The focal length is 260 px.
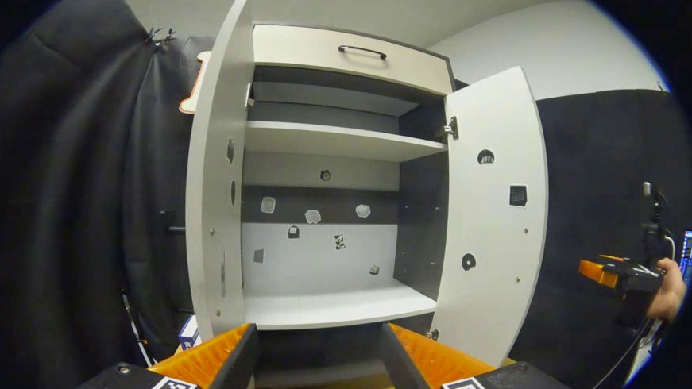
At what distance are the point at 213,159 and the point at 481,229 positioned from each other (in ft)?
1.554

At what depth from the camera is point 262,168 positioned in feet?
2.235

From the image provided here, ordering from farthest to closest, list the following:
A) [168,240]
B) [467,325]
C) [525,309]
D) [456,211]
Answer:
[168,240] → [456,211] → [467,325] → [525,309]

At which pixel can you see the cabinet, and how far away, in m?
(334,308), 0.531 m

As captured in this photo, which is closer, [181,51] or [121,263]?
[121,263]

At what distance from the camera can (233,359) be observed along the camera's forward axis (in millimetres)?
89

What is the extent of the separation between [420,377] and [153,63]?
1.164 meters

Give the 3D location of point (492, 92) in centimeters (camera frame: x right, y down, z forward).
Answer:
(30.9, -24.7, 42.5)

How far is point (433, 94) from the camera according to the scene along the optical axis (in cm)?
57.7

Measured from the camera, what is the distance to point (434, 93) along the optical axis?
571 mm

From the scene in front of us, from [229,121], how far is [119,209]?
63.9 centimetres

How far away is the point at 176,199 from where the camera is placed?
690mm

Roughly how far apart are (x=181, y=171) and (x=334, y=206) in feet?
1.691

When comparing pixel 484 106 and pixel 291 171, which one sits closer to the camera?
pixel 484 106

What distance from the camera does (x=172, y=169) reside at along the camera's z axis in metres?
0.685

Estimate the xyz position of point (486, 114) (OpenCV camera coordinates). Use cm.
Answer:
(29.6, -19.4, 45.0)

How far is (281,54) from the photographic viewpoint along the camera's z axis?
449 mm

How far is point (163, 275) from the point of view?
2.129 ft
